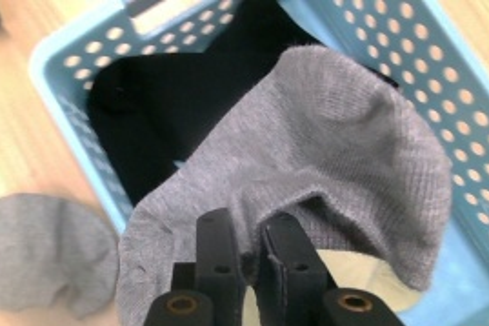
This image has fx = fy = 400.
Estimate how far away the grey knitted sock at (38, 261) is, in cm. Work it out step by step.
Actual size ≈ 8.4 cm
Opposite edges: (34, 306), (44, 196)
Size in the image = √((44 − 34)² + (306 − 196)²) = 110 px
Depth = focal length × actual size ÷ size in the image = 400 × 8.4 ÷ 110 = 30.5 cm
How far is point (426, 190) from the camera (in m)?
0.09
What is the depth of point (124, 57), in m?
0.26
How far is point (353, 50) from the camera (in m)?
0.28
